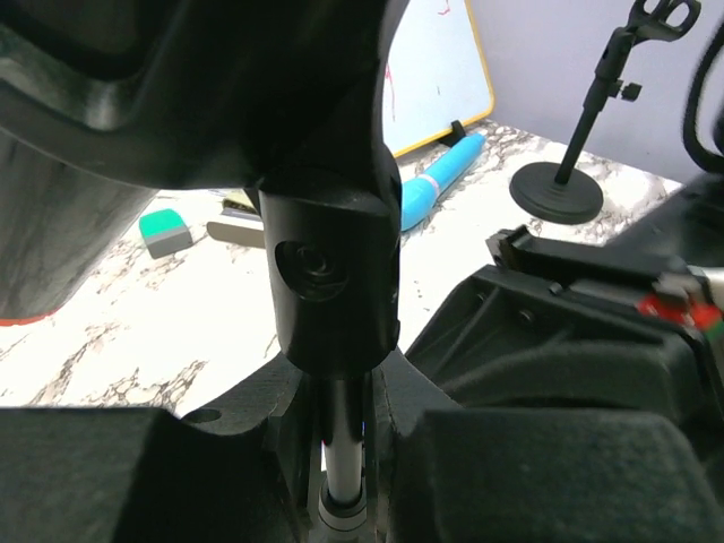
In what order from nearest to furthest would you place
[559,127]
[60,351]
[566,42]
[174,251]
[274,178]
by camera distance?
[274,178] < [60,351] < [174,251] < [566,42] < [559,127]

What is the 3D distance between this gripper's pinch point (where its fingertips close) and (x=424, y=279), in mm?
307

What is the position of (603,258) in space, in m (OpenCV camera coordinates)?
(0.080, -0.006, 0.149)

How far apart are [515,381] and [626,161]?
0.63 meters

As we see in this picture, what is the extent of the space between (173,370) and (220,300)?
8.0 cm

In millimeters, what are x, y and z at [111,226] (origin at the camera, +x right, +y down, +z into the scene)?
(-45, -9, 77)

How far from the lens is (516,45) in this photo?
63.2 cm

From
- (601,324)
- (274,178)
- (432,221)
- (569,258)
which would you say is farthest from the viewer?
(432,221)

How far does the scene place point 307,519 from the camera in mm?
92

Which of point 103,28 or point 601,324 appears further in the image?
point 601,324

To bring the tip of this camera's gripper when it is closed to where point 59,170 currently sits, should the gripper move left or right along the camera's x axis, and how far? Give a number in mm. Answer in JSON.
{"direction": "left", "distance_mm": 38}

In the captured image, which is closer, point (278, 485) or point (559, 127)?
point (278, 485)

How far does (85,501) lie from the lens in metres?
0.03

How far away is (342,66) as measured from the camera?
6.0 centimetres

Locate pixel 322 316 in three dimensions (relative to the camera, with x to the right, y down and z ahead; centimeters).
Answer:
(-0.8, 0.7, 7.9)

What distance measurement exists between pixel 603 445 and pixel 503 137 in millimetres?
688

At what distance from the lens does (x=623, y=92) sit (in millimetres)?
447

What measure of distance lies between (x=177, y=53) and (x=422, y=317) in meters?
0.38

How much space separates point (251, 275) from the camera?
44.1 cm

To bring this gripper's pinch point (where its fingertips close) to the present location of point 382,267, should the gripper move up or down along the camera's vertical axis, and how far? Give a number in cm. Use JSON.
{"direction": "up", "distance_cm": 2.0}

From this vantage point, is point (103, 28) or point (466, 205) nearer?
point (103, 28)

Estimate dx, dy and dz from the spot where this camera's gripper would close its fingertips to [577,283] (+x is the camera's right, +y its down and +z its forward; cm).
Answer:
(8.2, -1.7, 0.7)

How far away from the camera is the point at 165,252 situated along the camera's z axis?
0.45 m

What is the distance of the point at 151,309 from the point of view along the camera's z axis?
406 millimetres

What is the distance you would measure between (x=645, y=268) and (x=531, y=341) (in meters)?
0.05

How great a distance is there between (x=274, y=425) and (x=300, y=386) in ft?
0.08

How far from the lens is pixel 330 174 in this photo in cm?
7.0
